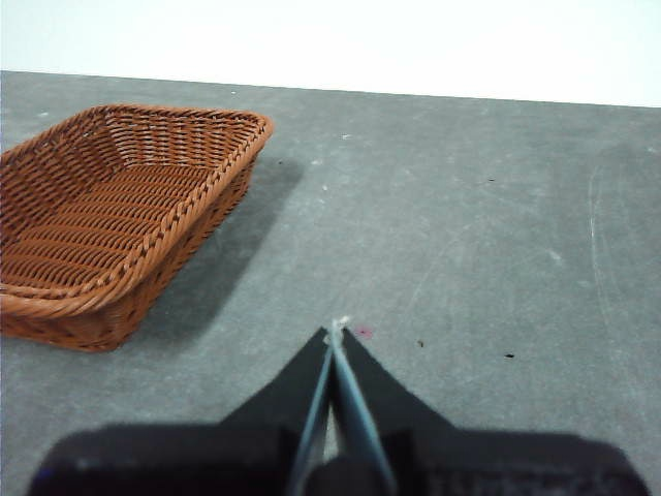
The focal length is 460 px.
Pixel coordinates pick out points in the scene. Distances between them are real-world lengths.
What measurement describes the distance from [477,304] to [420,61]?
0.481 m

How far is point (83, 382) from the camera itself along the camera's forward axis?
0.860 feet

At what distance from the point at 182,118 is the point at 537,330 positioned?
364 mm

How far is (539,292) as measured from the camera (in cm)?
32.7

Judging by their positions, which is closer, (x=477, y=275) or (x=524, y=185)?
(x=477, y=275)

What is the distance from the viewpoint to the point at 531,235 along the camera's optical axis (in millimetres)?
388

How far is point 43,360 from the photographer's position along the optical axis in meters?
0.275

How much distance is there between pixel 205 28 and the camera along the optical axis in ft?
2.345

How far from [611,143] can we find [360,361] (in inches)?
22.16

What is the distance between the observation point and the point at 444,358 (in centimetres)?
27.9

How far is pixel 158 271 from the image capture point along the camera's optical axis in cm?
29.4

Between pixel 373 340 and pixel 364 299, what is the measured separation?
39mm

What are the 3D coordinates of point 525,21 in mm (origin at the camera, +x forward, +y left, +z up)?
(631, -251, 304)

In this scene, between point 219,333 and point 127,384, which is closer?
point 127,384

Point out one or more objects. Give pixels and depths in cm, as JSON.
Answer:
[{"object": "basket", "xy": [114, 212], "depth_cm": 40.1}]

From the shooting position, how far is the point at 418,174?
48.3 centimetres

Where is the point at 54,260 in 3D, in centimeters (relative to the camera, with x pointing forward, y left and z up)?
(34.5, 21.0, -1.1)

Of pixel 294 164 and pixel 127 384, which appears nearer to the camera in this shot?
pixel 127 384
